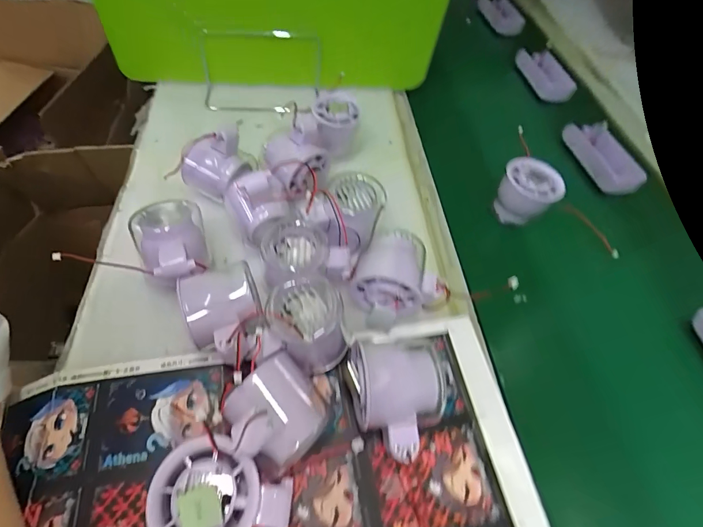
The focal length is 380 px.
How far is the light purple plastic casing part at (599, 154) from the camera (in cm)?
49.5
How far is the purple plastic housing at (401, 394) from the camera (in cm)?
27.3
